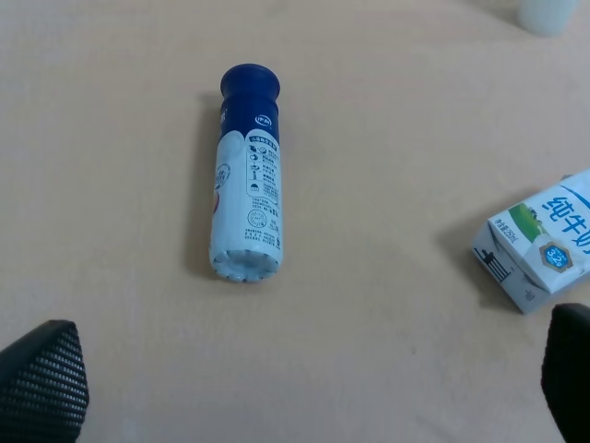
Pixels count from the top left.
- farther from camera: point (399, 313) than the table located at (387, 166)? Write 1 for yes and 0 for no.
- 0
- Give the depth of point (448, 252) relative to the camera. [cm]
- 42.0 cm.
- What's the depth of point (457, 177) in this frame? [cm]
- 46.0 cm.
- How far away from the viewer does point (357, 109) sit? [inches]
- 19.5 in.
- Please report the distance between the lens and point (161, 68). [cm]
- 50.5 cm.
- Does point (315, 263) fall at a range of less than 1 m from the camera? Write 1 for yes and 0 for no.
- 1
